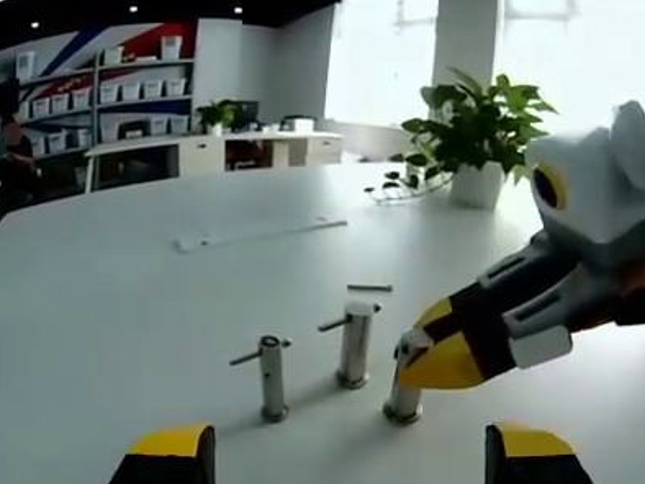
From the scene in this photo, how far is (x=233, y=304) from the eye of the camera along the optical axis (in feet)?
1.13

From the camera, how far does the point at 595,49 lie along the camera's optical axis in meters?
1.58

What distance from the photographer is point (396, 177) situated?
2.617 feet

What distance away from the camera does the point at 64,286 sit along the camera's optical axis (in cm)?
34.9

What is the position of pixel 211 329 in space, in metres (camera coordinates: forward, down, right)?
(0.301, 0.079, -0.103)

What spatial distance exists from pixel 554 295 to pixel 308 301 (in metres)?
0.25

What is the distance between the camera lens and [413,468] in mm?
173

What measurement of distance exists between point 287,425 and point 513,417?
16.8 centimetres

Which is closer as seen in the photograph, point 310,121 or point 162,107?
point 310,121

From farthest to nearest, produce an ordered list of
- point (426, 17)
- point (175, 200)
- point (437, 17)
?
1. point (426, 17)
2. point (437, 17)
3. point (175, 200)

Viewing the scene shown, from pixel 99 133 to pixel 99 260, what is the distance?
17.043ft

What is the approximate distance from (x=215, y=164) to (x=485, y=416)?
3.01 metres

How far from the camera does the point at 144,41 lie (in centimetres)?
434.1

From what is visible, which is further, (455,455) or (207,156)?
(207,156)

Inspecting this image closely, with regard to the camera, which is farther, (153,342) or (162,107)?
(162,107)

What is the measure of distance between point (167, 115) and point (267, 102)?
1.73 metres

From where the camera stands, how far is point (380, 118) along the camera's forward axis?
3.74 meters

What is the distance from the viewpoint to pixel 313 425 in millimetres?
206

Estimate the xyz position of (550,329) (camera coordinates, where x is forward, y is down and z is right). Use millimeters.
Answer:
(137, 40, 110)

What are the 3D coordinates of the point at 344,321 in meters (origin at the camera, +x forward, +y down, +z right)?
(0.224, 0.052, 0.014)

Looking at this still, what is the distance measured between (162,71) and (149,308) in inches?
220.14

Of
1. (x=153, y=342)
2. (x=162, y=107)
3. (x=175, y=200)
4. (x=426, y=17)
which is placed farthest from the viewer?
(x=162, y=107)

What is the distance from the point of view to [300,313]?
0.34 m
